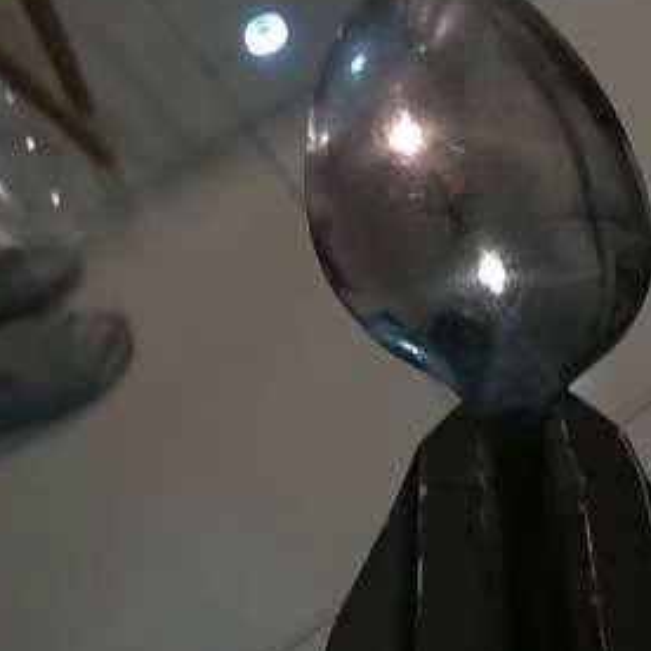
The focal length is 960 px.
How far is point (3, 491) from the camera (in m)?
0.94
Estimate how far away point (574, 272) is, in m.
0.10
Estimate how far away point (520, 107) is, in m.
0.11
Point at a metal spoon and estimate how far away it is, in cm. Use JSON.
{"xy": [475, 189], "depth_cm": 10.4}
